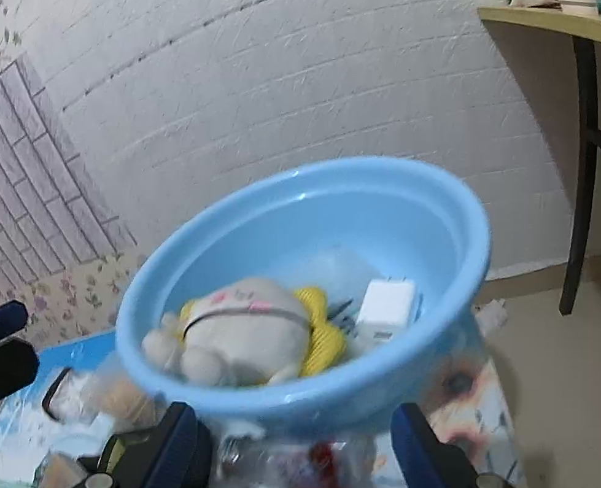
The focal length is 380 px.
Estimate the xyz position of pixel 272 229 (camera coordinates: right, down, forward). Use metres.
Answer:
(-0.026, -0.013, 0.352)

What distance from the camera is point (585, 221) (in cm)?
64.6

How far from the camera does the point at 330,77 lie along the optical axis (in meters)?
0.665

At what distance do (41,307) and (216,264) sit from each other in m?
1.121

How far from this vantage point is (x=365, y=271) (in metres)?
0.300

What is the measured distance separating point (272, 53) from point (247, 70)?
0.192ft

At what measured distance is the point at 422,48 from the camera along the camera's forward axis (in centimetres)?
61.3

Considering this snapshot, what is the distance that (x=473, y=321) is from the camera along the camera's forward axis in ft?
0.836

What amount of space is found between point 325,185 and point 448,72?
0.480 metres

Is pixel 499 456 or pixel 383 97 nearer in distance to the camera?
pixel 499 456

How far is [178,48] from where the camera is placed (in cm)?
63.9

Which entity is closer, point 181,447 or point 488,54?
point 181,447

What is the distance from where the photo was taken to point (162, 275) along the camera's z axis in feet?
0.957

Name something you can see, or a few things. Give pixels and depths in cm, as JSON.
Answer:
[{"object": "plush", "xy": [244, 319], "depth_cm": 20.7}, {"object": "basin", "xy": [422, 215], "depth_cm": 27.4}]

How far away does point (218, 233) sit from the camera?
34.0 centimetres

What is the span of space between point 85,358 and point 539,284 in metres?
1.041

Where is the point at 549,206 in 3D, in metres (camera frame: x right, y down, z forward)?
(0.588, -0.114, 0.757)

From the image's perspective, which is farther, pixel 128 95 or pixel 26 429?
pixel 128 95
